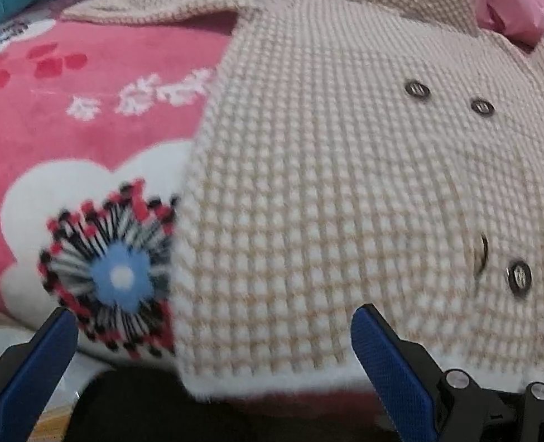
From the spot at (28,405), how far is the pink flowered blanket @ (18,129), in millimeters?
303 mm
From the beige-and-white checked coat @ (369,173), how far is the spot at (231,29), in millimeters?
271 mm
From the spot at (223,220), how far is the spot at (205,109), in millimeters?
118 mm
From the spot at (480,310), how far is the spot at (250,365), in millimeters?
144 mm
